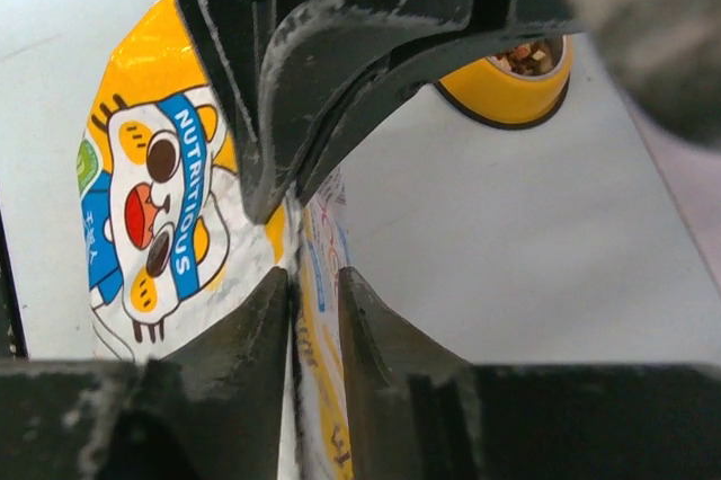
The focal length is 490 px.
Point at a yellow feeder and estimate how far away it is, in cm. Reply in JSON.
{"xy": [505, 99], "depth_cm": 52.2}
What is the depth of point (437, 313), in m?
0.45
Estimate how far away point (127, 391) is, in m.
0.03
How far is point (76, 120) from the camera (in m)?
0.41
